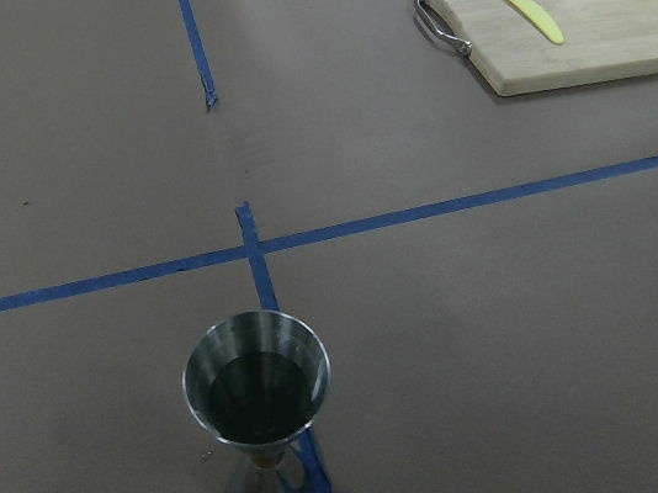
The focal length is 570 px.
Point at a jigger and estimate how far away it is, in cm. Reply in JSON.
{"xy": [258, 370], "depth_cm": 21.3}
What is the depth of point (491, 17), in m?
0.523
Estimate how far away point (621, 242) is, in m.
0.369
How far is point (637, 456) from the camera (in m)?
0.278
